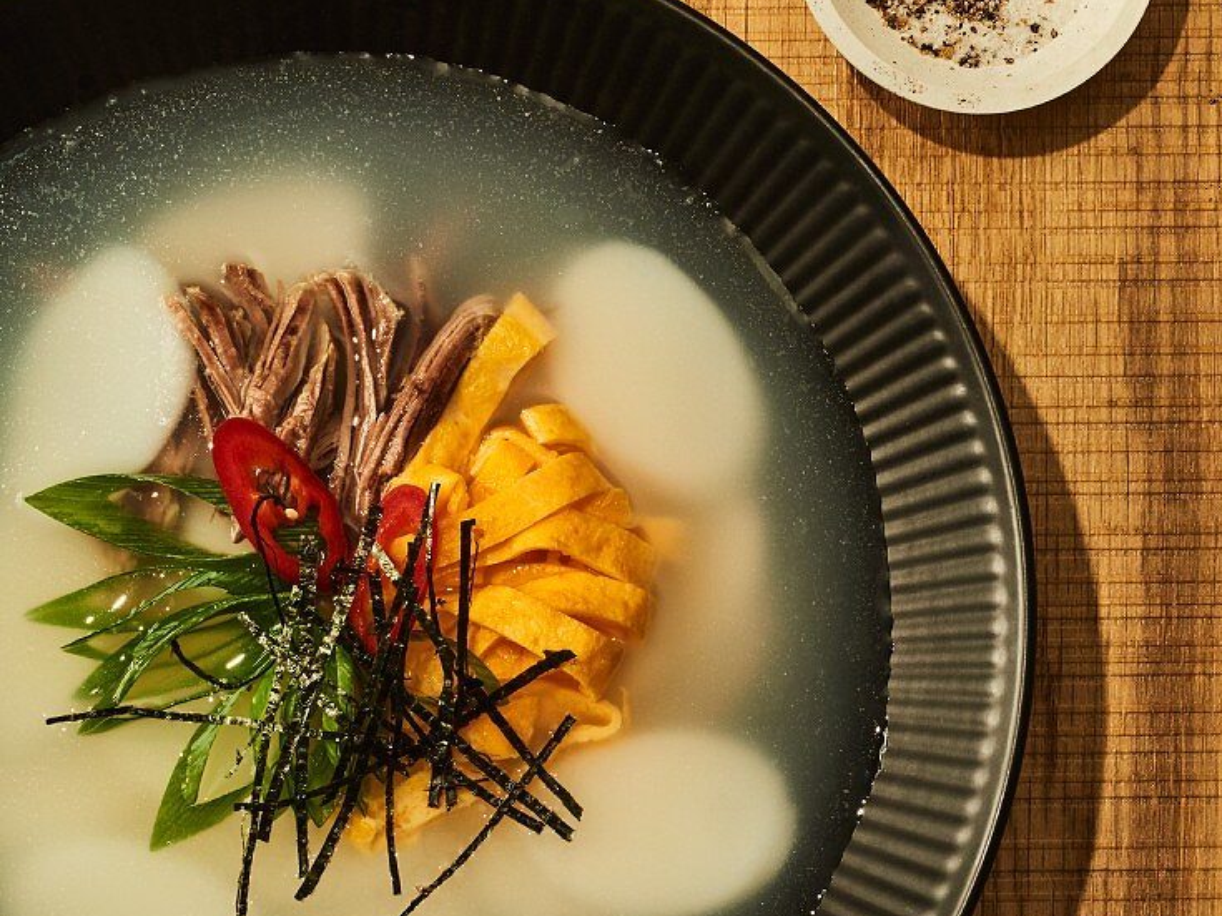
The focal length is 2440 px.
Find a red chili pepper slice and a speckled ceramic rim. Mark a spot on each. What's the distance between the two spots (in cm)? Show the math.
Red chili pepper slice: at (388, 542), depth ≈ 35.8 cm
Speckled ceramic rim: at (915, 62), depth ≈ 36.9 cm
Difference in the image plane ≈ 10.7 cm
Depth difference = 36.9 - 35.8 = 1.1 cm
Total distance = √(difference in the image plane² + depth difference²) = √(10.7² + 1.1²) = 10.8 cm
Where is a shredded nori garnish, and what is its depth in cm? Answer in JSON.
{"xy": [364, 714], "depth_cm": 35.5}
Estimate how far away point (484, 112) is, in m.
0.366
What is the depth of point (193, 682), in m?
0.362
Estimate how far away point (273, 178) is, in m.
0.365
